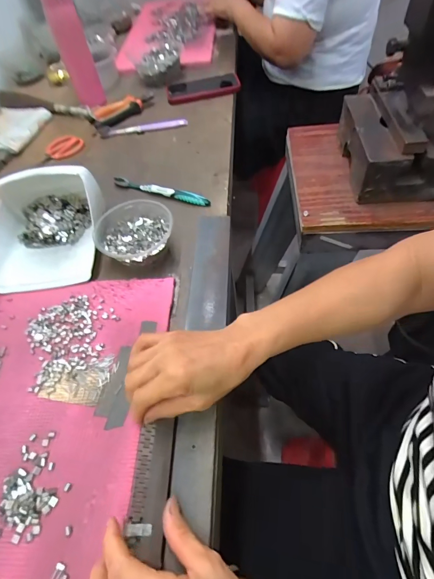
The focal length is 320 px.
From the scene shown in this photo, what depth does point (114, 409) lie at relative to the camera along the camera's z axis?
1.110 ft

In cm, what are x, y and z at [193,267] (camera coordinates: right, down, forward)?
(-3.3, -3.1, 44.7)

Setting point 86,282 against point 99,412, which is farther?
point 86,282

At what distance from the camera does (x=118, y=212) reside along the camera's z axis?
1.515ft

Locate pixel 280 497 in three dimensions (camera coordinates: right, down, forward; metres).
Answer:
(0.104, 0.341, 0.530)

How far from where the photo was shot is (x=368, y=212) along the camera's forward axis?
523 mm

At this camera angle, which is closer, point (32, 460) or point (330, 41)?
point (32, 460)

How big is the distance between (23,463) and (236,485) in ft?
1.172

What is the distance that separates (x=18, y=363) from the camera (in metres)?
0.378

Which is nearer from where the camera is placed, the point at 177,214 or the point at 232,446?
the point at 177,214

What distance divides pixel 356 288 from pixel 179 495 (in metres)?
0.259

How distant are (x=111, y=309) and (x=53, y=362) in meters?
0.088

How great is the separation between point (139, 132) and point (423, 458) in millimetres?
711

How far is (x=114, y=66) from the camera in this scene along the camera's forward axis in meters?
0.784

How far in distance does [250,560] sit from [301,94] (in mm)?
1157

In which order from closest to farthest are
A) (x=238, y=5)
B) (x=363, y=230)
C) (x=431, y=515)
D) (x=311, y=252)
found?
(x=431, y=515)
(x=363, y=230)
(x=311, y=252)
(x=238, y=5)

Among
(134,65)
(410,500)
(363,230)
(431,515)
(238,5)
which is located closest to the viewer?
(431,515)

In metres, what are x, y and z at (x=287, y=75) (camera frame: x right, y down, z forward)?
(0.210, -0.636, 0.961)

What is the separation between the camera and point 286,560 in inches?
18.24

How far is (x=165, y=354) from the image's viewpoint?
28.5 cm

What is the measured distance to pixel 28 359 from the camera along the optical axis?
1.246 feet

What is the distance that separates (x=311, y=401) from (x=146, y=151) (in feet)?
1.824

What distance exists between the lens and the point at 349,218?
0.520 metres
